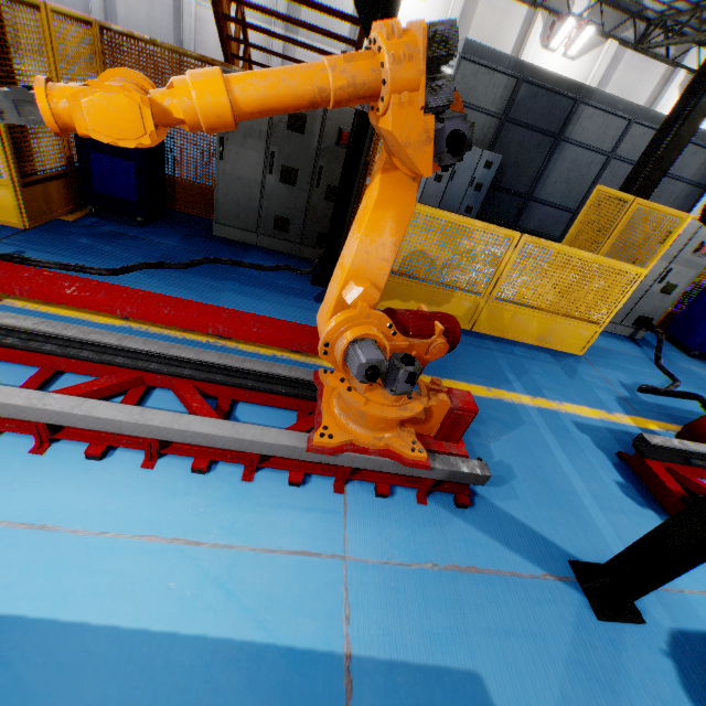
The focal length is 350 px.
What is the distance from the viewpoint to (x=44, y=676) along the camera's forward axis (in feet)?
4.90

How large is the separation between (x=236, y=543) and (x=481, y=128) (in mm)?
13191

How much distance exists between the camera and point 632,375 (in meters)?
5.61

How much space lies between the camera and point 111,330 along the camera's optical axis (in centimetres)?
330

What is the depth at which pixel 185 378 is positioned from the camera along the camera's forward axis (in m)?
2.77

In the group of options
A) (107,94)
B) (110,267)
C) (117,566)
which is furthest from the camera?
(110,267)

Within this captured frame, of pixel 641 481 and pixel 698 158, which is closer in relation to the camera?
pixel 641 481

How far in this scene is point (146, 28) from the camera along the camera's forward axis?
16672 millimetres

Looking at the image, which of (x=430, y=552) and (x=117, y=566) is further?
(x=430, y=552)

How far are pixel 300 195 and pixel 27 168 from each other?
3.28m

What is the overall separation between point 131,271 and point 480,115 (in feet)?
37.7

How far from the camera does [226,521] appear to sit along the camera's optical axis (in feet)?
7.20

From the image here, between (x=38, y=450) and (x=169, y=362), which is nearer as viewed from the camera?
(x=38, y=450)

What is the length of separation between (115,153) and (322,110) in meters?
2.81

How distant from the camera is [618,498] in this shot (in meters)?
3.28

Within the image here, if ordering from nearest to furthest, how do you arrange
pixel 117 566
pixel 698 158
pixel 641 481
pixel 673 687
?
pixel 117 566
pixel 673 687
pixel 641 481
pixel 698 158

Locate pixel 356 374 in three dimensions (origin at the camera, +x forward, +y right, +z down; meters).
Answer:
(1.97, 0.02, 0.12)

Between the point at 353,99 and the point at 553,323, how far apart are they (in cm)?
508

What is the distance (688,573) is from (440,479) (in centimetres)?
221

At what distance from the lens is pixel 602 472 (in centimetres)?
352

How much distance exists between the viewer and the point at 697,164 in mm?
12000

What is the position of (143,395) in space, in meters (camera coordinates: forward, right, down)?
(2.80, -1.66, 0.34)

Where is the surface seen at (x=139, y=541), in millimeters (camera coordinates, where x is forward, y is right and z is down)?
(1986, -1201, 1058)
